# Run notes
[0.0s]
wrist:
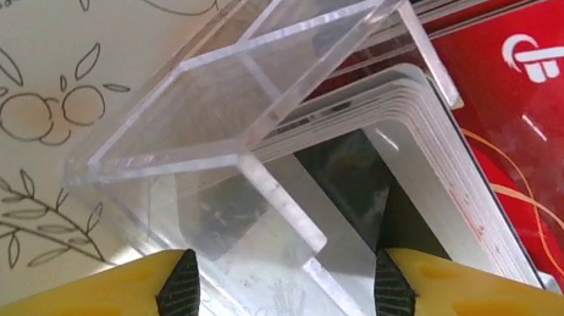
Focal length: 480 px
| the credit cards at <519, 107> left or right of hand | Right. |
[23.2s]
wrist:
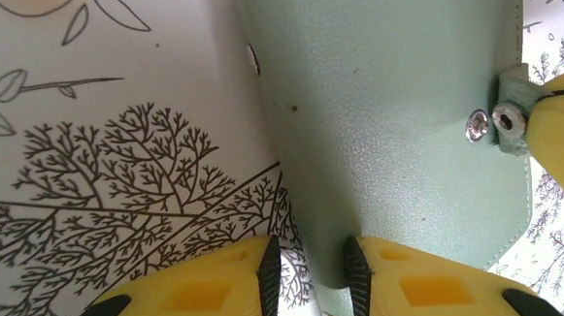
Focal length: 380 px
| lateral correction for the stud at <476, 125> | Right. |
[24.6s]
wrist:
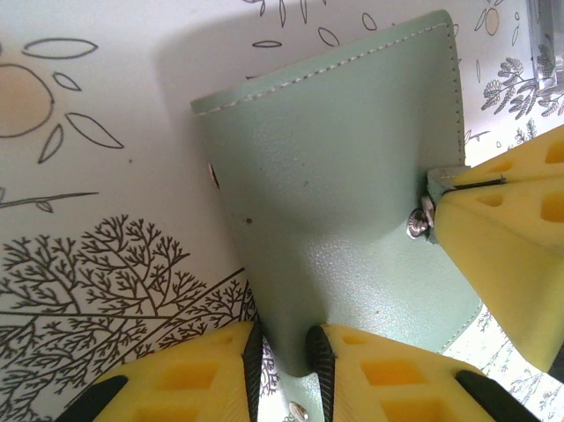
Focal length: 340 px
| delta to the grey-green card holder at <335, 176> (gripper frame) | Right 1.1 cm, up 4.1 cm, forward 1.4 cm. |
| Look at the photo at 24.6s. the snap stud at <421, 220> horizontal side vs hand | Right. |
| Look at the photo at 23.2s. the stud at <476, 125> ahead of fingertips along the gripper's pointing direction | 2.0 cm. |
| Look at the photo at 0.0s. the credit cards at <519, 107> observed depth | 8.1 cm. |
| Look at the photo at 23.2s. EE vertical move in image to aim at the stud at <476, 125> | Up. |
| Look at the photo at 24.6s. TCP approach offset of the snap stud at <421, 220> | 2.6 cm. |
